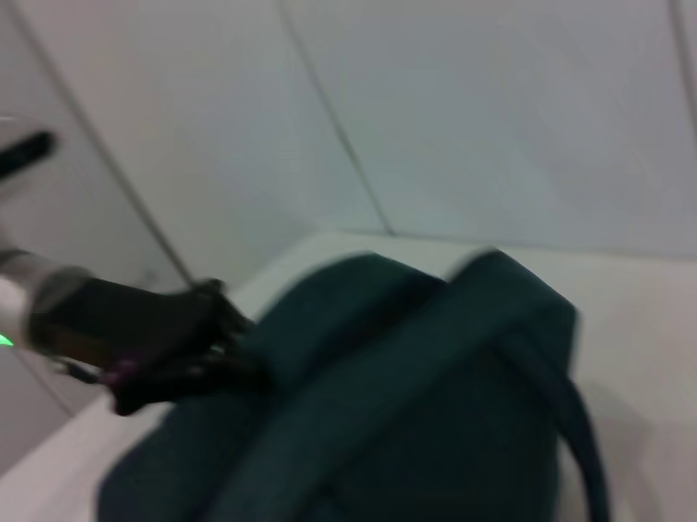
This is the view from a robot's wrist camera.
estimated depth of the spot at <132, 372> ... 33 centimeters
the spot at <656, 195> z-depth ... 49 centimeters
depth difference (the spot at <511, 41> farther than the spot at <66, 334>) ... 11 centimeters
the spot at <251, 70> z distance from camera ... 74 centimeters
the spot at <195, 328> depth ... 35 centimeters
